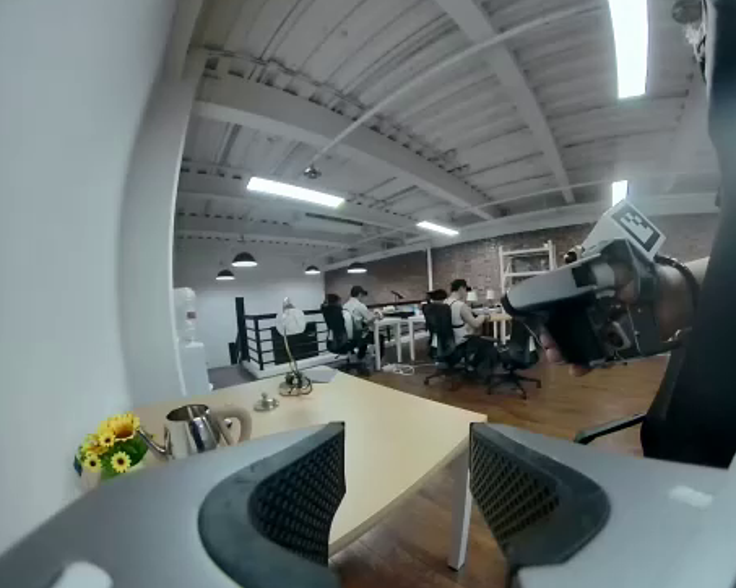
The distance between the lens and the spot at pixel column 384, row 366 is 385 centimeters.
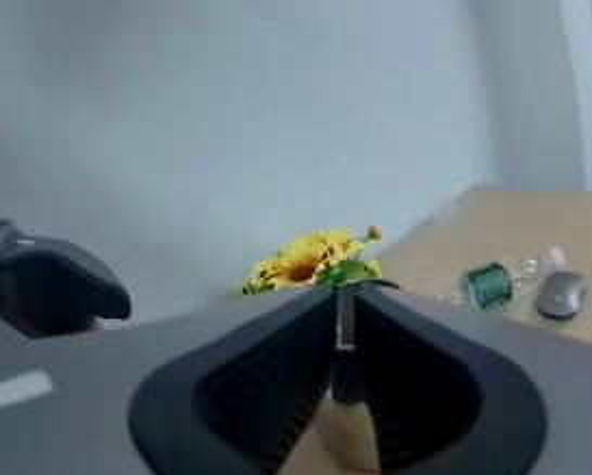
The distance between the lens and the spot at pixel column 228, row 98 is 49 centimeters.
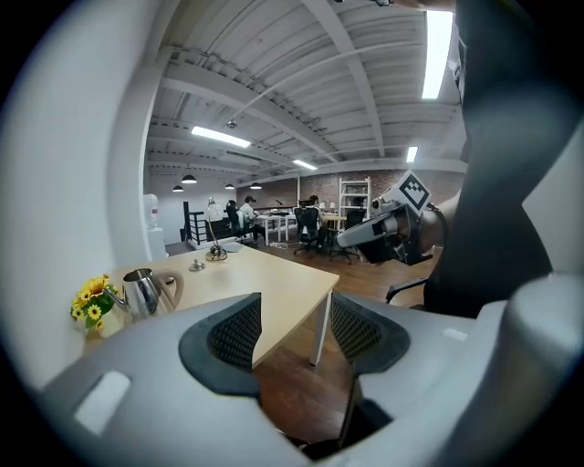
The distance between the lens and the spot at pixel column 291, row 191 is 520 centimeters.
